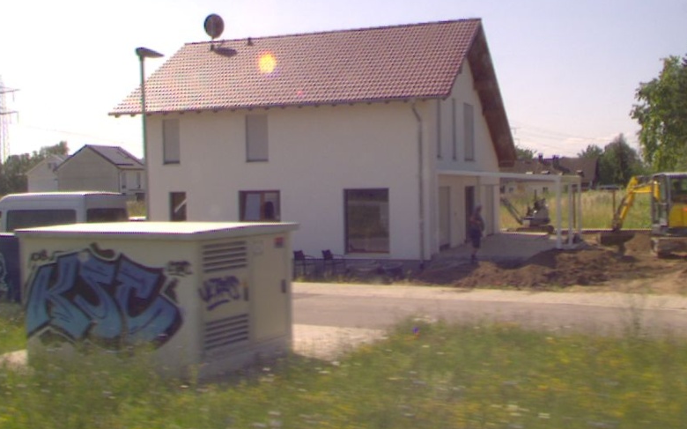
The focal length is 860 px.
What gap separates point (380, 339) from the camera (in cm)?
1209

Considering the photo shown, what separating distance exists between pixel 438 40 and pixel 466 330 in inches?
728

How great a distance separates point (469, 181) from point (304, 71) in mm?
7768

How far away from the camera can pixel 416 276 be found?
2556 centimetres

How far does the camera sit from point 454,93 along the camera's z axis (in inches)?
1211

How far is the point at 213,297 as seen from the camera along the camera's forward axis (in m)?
11.1

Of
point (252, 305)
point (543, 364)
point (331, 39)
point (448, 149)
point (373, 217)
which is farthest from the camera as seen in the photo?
point (373, 217)

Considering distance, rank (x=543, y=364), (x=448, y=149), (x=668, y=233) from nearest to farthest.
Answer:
(x=543, y=364) < (x=668, y=233) < (x=448, y=149)

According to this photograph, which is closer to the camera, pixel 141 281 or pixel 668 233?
pixel 141 281

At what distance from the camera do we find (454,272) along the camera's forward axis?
2552 centimetres

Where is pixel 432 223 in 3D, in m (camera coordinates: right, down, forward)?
(2.88, 0.27, 27.86)

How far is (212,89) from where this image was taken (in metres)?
30.6

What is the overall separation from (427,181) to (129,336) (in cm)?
1726

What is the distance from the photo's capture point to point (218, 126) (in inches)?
1182

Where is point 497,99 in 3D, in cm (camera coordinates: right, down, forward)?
(620, -448, 3486)

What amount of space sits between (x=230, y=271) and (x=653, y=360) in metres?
5.46

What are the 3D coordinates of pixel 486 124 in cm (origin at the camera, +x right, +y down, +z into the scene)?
(601, -362, 3628)

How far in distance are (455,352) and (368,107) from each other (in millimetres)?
17708

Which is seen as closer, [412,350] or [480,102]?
[412,350]

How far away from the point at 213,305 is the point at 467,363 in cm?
328

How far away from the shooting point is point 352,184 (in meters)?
28.4

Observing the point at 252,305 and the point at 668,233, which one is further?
the point at 668,233

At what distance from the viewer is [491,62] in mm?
33119
